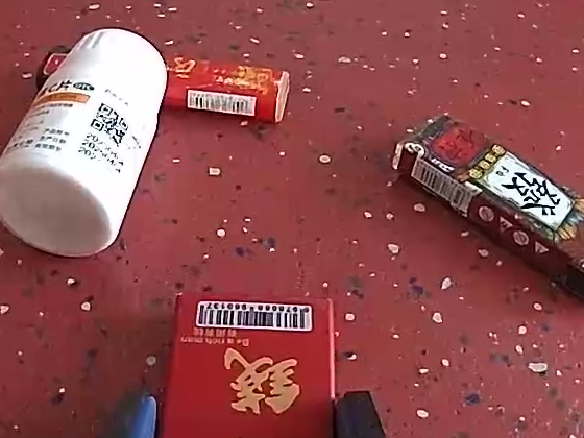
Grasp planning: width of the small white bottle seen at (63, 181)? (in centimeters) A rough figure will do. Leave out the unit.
3
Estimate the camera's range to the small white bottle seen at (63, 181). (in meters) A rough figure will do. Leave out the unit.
0.13
